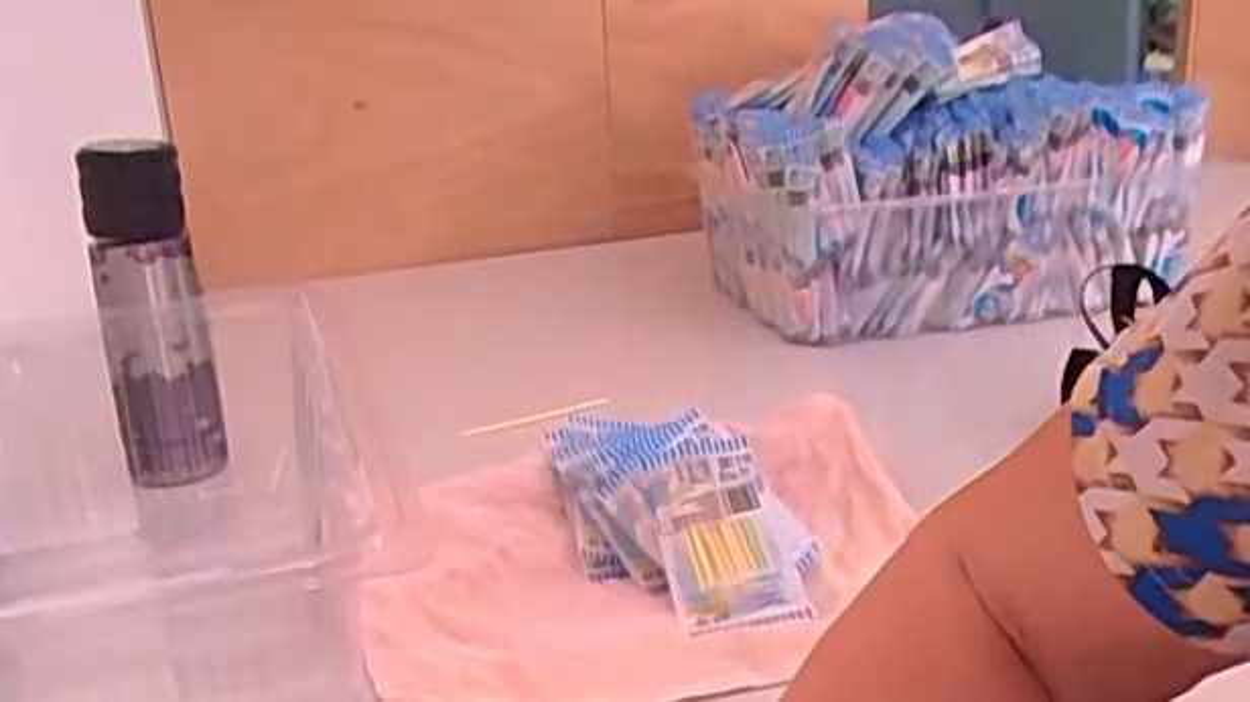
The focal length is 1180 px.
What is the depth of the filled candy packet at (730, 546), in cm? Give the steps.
Edges: (692, 437), (748, 625)
Actual size: about 10.1 cm
Size in the image = sqrt((748 - 692)^2 + (625 - 437)^2) = 196 px
Distance = focal length * actual size / size in the image = 1180 * 10.1 / 196 = 60.8 cm
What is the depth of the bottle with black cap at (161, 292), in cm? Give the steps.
Edges: (119, 139), (183, 486)
Actual size: about 24.0 cm
Size in the image = sqrt((183 - 119)^2 + (486 - 139)^2) = 353 px
Distance = focal length * actual size / size in the image = 1180 * 24.0 / 353 = 80.2 cm
